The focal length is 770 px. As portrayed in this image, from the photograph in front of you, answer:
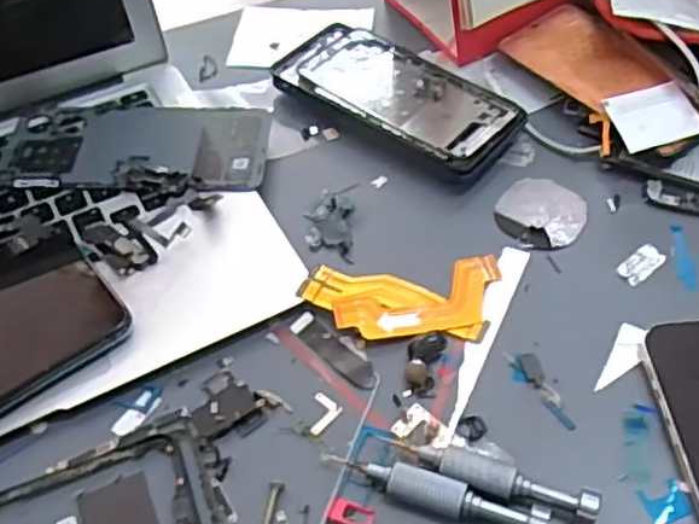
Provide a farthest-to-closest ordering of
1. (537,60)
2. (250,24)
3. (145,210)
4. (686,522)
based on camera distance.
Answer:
(250,24)
(537,60)
(145,210)
(686,522)

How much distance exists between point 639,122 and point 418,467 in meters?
0.259

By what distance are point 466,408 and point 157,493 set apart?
5.87 inches

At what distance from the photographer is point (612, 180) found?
46.5 cm

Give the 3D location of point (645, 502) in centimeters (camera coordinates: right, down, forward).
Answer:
(13.6, 11.1, 33.9)

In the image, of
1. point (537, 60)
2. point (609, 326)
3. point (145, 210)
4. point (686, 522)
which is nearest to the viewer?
point (686, 522)

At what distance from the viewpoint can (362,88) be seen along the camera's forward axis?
504 millimetres

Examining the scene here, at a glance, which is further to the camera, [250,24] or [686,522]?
[250,24]

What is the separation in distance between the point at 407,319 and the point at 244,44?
268 mm

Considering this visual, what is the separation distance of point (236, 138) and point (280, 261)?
10.0 centimetres

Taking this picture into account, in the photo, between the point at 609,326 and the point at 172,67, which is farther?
the point at 172,67

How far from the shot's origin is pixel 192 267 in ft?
1.411

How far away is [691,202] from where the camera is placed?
446mm

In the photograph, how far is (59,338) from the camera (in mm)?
479

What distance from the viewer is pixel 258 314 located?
415mm

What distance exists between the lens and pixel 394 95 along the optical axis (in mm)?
499

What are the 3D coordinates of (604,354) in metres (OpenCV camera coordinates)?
(0.133, 0.048, 0.388)

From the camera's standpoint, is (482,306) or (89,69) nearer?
(482,306)

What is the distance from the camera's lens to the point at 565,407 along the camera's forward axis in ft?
1.219

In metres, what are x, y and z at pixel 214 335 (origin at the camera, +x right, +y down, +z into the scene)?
(-0.070, 0.038, 0.409)

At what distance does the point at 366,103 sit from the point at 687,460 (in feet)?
0.944

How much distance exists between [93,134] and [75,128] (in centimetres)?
1.4

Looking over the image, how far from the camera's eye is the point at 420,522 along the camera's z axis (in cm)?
34.2
